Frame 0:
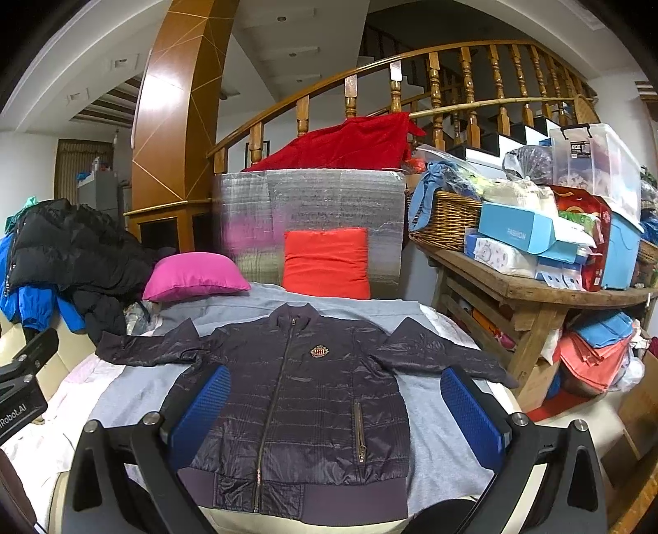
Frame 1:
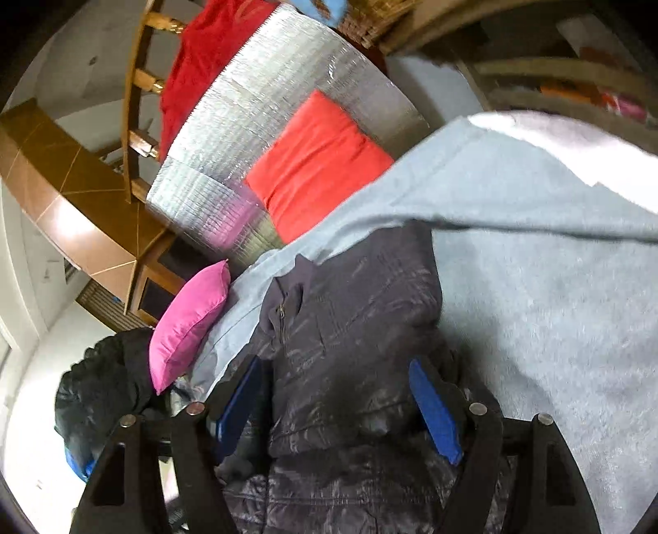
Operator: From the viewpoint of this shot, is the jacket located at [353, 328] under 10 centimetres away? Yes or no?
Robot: No
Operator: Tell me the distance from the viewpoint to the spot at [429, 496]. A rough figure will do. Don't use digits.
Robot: Eleven centimetres
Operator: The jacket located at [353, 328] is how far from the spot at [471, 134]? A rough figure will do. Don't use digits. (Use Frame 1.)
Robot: Thirty-seven centimetres
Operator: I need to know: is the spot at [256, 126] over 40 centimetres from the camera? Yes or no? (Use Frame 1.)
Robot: Yes
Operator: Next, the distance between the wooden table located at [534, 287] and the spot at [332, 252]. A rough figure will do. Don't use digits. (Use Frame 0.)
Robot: Eighty-six centimetres
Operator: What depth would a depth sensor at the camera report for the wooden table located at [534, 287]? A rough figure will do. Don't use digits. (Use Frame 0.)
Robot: Fifty centimetres
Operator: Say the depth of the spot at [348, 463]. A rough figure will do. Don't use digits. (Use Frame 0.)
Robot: Thirty-three centimetres
